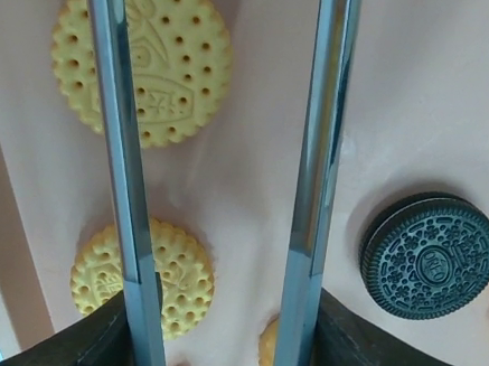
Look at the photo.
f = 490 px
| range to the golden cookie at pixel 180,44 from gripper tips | 6.9 cm |
